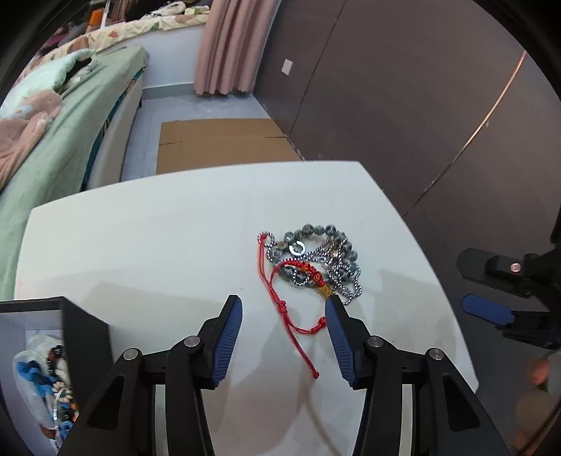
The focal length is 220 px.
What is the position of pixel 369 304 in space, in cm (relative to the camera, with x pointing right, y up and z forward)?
(7.6, -5.2, 17.2)

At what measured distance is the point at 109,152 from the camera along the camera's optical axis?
17.32 inches

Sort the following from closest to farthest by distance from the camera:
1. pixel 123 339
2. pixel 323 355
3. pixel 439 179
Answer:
pixel 123 339, pixel 323 355, pixel 439 179

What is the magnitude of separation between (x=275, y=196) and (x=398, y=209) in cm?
54.0

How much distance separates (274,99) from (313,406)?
140.8 cm

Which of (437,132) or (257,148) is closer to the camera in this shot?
(437,132)

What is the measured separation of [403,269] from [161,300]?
0.739 feet

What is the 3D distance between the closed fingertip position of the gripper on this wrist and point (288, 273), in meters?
0.033

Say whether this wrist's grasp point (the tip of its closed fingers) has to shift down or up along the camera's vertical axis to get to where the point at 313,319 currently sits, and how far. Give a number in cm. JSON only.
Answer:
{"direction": "down", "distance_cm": 2.2}

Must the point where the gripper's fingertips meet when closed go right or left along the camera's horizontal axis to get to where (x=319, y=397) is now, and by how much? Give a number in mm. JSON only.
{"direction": "right", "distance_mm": 26}

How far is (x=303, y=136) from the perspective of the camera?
0.961 meters

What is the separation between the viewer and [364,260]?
7.69 inches

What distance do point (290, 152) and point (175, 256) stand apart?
1.006m

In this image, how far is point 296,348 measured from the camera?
138 mm

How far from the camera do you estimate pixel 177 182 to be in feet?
0.603

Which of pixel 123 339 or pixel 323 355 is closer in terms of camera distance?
pixel 123 339

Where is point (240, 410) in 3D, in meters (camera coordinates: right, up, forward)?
(-0.026, -0.105, 0.105)

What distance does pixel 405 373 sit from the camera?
2.41 inches

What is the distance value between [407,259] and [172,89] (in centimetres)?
166.3

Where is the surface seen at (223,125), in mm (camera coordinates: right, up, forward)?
(-319, 650, 1027)

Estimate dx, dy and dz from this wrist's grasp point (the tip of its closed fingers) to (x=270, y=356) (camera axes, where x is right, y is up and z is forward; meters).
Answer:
(-0.008, -0.040, 0.000)

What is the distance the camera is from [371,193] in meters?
0.256

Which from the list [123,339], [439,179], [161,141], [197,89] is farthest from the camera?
[197,89]

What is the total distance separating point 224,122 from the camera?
1.045 metres

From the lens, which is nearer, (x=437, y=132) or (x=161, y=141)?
(x=437, y=132)

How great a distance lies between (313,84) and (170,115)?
82.5cm

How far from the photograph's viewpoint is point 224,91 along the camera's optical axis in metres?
1.160
